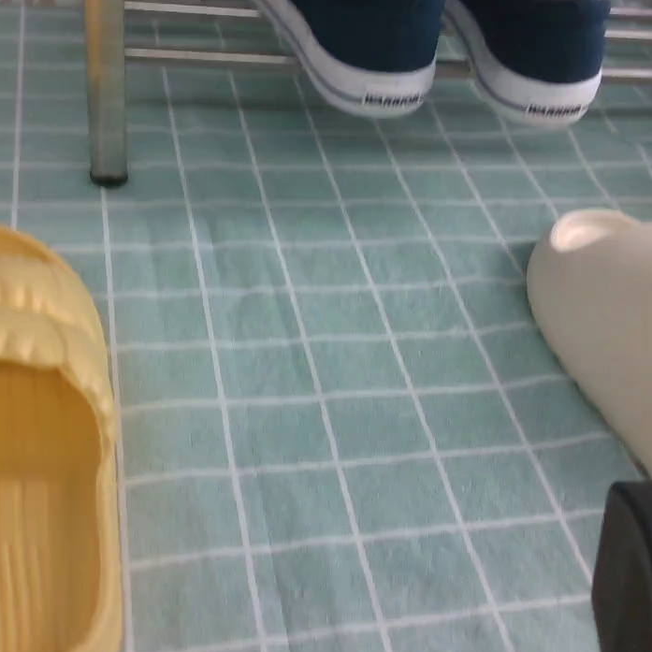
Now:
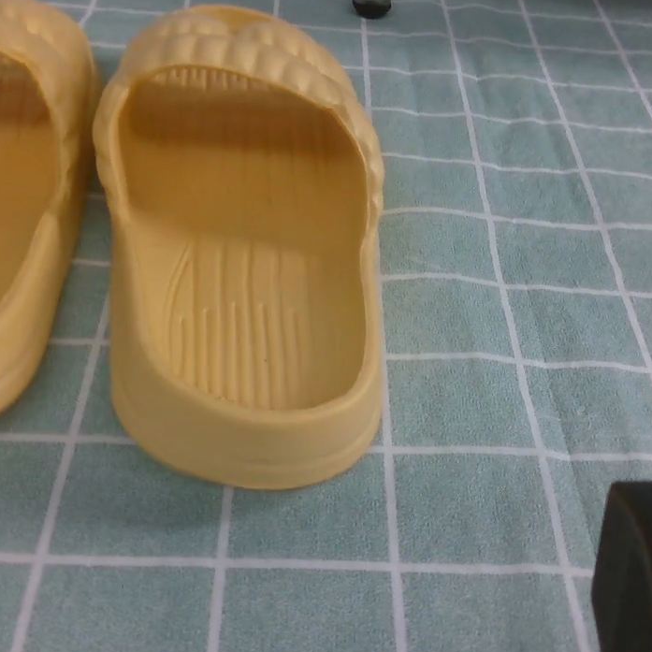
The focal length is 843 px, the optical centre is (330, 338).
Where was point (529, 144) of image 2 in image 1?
[259, 316]
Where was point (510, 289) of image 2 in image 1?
[241, 475]
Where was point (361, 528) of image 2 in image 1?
out of view
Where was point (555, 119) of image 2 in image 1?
[281, 285]
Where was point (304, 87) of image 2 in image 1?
[27, 354]
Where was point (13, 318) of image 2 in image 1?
out of view
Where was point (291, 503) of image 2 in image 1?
out of view
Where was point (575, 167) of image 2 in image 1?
[299, 337]
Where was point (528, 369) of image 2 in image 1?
[255, 558]
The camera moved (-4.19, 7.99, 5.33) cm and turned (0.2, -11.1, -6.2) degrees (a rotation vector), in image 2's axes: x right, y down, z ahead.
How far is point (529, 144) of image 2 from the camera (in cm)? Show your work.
Match in image 1: (259, 316)
Lens distortion: small
With the camera's turn undone = (259, 316) rotated by (-0.2, 11.1, 6.2) degrees = (425, 320)
Disparity in y = 320 − 144 = 176 px
Pixels from centre = 320 − 338 = -18 px
Depth = (focal length × move down − pixels from centre × move ahead) / disparity = (843 × 7.99 − (-18) × 5.33) / 176 = (6735.57 − (-95.94)) / 176 = 6831.51 / 176 = 38.8 cm
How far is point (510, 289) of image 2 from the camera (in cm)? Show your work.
Match in image 1: (241, 475)
Lens distortion: small
With the camera's turn undone = (241, 475) rotated by (-0.2, 11.1, 6.2) degrees = (390, 476)
Disparity in y = 476 − 289 = 187 px
Pixels from centre = 476 − 338 = 138 px
Depth = (focal length × move down − pixels from centre × move ahead) / disparity = (843 × 7.99 − 138 × 5.33) / 187 = (6735.57 − 735.54) / 187 = 6000.03 / 187 = 32.1 cm
